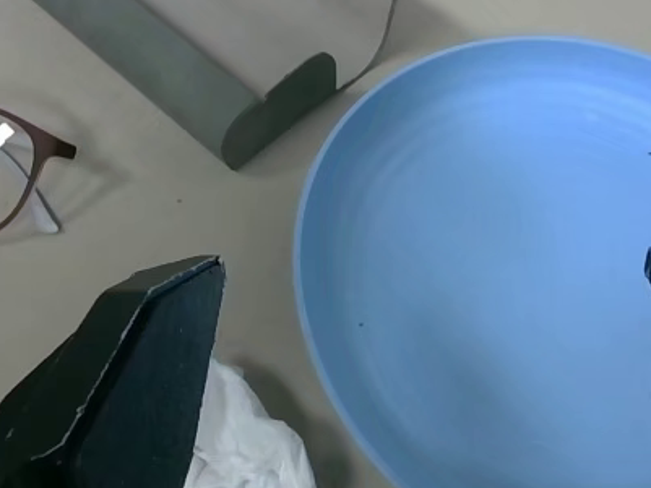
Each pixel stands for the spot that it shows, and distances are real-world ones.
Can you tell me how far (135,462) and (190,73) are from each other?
0.591 ft

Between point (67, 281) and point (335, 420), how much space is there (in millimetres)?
96

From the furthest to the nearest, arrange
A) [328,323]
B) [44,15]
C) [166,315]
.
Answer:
[44,15], [328,323], [166,315]

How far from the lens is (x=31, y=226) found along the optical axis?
21.5 centimetres

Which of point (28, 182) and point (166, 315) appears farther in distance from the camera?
point (28, 182)

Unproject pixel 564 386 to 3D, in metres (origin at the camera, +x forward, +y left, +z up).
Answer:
(0.196, -0.074, -0.044)

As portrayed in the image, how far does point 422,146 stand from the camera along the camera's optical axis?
0.234 metres

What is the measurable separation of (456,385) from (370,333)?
0.031 m

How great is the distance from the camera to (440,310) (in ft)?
0.680

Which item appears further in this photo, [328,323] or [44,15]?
[44,15]

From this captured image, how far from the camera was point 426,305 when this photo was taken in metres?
0.208

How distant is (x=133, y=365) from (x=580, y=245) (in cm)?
18.8

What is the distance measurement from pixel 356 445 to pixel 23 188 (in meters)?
0.142

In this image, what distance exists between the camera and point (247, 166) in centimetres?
23.3

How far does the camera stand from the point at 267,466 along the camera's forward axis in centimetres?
16.3

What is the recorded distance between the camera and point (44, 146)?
0.228 metres

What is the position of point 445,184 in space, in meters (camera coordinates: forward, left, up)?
(0.232, -0.045, 0.022)

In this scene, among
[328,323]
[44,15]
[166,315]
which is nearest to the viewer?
[166,315]

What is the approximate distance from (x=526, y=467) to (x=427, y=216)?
0.088 meters

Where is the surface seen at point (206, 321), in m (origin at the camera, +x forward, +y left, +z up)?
(0.101, 0.018, -0.012)

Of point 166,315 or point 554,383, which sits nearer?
point 166,315

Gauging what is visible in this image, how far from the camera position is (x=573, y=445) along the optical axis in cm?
18.7

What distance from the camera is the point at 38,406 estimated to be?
0.214ft
